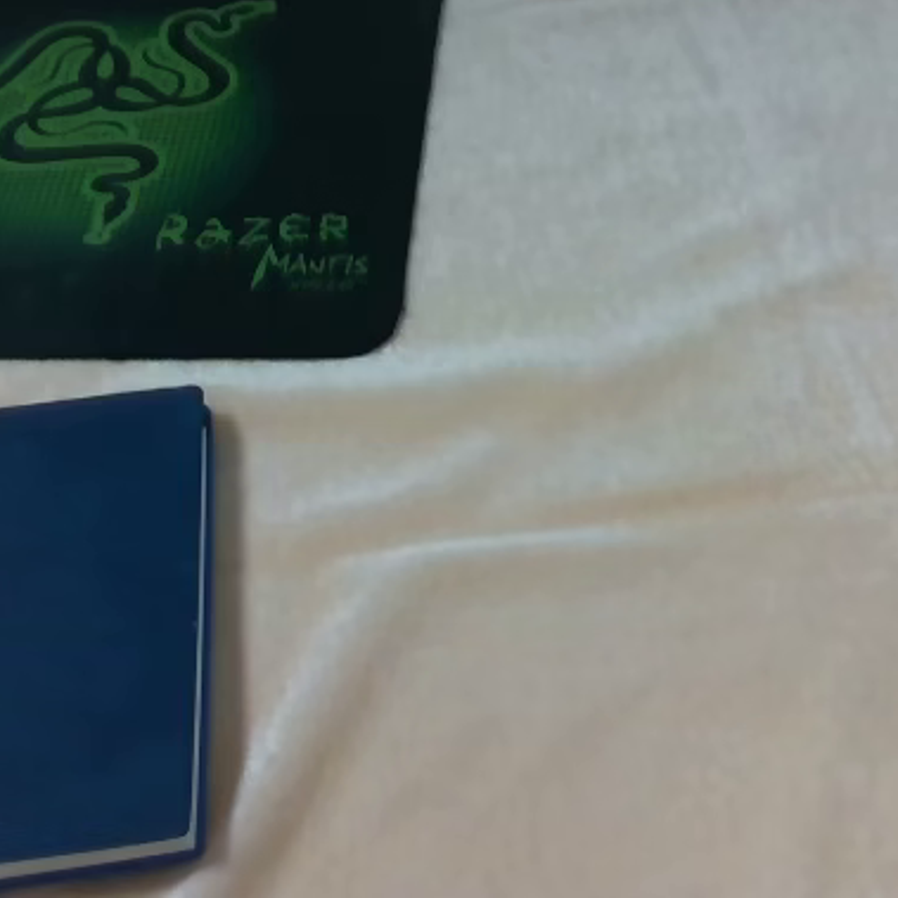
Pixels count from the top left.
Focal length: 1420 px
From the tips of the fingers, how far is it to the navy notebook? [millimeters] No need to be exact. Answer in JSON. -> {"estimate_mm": 337}
